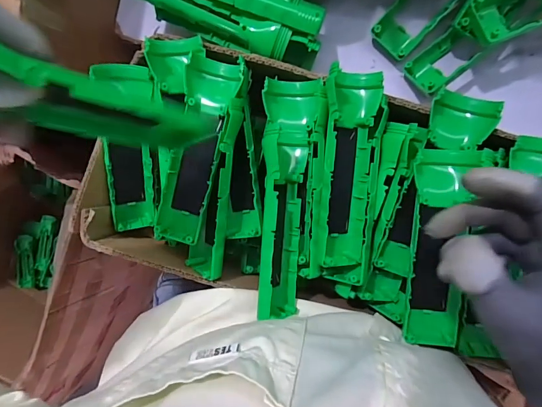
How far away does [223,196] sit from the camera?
31.2cm

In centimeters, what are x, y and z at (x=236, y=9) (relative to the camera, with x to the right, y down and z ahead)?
(-3.1, -17.0, 31.1)

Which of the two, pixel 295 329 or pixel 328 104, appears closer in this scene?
pixel 295 329

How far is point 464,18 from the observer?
11.93 inches

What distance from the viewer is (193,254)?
34.8cm

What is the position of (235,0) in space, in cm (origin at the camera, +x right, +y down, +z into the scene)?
(-3.1, -17.4, 30.4)

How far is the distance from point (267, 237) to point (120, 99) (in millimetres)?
148

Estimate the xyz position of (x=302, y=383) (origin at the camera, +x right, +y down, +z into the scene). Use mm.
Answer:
(17, 96, 191)

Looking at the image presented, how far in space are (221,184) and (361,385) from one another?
189 mm

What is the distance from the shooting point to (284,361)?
0.673 feet

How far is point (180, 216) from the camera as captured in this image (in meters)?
0.330

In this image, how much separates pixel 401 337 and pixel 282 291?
109 millimetres

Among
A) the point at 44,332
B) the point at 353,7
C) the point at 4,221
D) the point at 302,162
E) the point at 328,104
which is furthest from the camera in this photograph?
the point at 4,221

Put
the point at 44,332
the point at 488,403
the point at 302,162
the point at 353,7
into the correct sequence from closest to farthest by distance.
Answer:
the point at 488,403 → the point at 302,162 → the point at 353,7 → the point at 44,332

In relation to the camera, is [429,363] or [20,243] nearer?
[429,363]

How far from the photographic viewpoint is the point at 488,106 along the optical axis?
0.285 meters

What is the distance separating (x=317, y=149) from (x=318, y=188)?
0.112 feet

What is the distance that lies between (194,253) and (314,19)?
0.782 ft

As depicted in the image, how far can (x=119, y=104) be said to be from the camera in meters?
0.203

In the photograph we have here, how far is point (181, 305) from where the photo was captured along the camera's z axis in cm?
32.1

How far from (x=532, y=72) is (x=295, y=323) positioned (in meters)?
0.315

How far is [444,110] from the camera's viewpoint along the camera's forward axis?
1.003ft

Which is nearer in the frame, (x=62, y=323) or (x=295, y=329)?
(x=295, y=329)
